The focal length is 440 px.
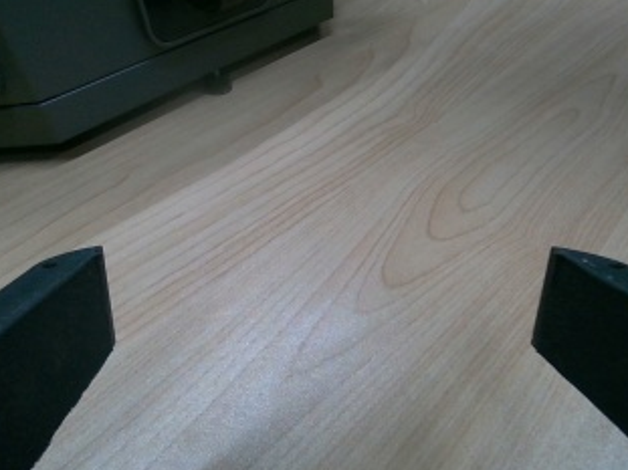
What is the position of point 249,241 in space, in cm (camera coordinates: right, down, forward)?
(-1.9, 0.2, 12.5)

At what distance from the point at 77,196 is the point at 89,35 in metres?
0.05

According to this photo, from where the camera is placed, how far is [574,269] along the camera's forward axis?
0.216 feet

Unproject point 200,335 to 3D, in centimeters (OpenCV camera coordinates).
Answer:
(-2.7, 2.4, 10.3)

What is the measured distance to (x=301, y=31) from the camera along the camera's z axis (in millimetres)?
214

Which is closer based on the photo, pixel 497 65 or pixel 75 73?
pixel 75 73

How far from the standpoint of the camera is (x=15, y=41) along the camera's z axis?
123mm

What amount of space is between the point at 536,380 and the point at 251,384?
6.0cm

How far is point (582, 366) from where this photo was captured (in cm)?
6.6

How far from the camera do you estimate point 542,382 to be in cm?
9.5

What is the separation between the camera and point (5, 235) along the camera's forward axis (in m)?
0.13

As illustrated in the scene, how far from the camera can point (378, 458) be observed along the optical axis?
0.276ft

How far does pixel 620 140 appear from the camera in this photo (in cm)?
15.7

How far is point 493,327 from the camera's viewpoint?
105mm

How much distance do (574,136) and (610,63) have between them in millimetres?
63

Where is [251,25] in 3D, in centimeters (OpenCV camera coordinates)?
(-2.7, -9.1, 18.8)

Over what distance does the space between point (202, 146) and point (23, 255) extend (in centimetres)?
7.0

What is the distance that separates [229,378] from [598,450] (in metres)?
0.07

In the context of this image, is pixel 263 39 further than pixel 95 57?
Yes

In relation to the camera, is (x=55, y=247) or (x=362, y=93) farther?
(x=362, y=93)

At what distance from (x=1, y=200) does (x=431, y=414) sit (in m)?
0.15
